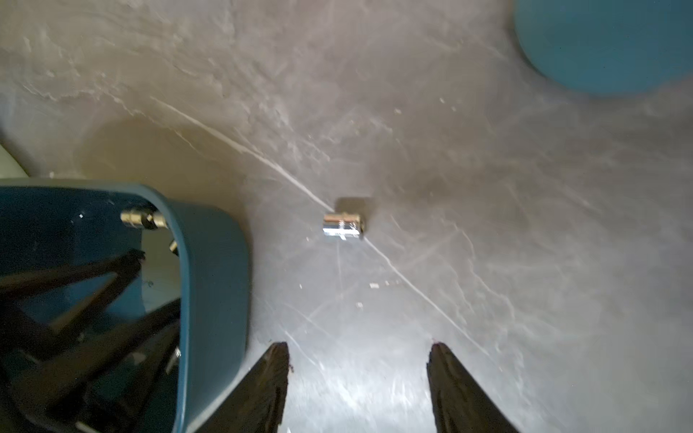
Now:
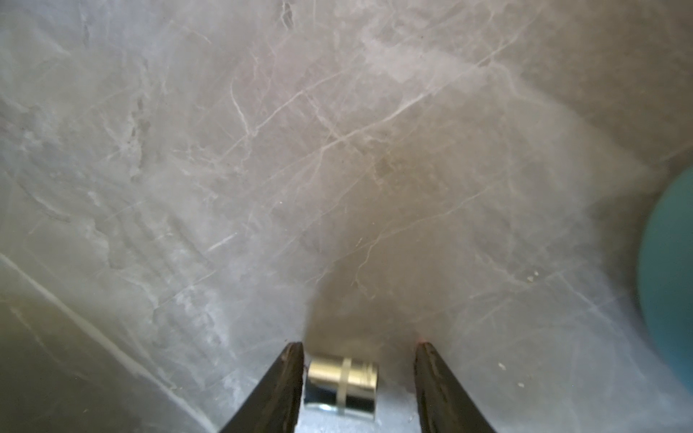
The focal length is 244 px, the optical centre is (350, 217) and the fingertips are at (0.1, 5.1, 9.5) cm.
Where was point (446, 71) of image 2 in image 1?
out of view
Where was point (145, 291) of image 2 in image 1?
[243, 106]
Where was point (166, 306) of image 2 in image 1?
[254, 112]
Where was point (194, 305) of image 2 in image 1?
[269, 107]
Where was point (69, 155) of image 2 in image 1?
[196, 41]
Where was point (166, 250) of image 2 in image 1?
[252, 80]
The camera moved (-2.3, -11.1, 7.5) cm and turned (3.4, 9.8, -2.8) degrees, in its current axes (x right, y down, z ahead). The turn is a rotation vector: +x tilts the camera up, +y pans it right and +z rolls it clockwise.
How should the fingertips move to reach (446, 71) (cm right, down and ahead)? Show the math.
In image 1: out of view, so can't triangulate
Depth by eye ≈ 10.5 cm
Right of the camera ≈ 4.1 cm
Down from the camera ≈ -5.9 cm
From the fingertips = (right, down, depth) - fingertips = (4.1, -5.9, 10.5) - (0.1, 5.1, 9.5) = (4.0, -11.0, 1.0) cm
Between the fingers? no
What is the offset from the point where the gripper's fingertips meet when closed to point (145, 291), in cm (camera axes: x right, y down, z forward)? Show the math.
In image 1: (243, 106)
Lens distortion: small, but non-square pixels can throw off triangulation
Depth by eye ≈ 11.3 cm
Right of the camera ≈ -9.5 cm
Down from the camera ≈ 3.2 cm
From the fingertips = (right, down, depth) - fingertips = (-9.5, 3.2, 11.3) - (0.1, 5.1, 9.5) = (-9.6, -1.9, 1.8) cm
Between the fingers? no
